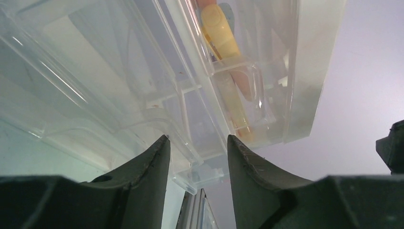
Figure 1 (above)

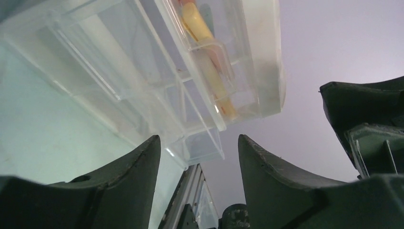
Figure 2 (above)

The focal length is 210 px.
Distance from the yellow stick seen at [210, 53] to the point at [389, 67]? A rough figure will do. 0.57 m
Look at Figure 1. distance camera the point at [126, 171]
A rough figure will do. 0.08 m
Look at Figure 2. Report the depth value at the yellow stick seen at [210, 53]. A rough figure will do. 0.22 m
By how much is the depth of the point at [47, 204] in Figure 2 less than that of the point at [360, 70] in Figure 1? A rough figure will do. 0.44 m
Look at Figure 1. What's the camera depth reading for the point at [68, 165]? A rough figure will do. 0.17 m
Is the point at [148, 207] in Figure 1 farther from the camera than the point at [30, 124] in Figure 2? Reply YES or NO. NO
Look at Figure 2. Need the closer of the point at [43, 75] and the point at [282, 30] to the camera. the point at [43, 75]
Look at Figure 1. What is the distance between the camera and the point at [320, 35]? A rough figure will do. 0.14 m
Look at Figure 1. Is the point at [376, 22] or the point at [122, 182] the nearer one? the point at [122, 182]
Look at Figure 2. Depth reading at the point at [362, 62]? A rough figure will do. 0.53 m
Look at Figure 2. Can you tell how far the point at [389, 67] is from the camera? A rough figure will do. 0.53 m
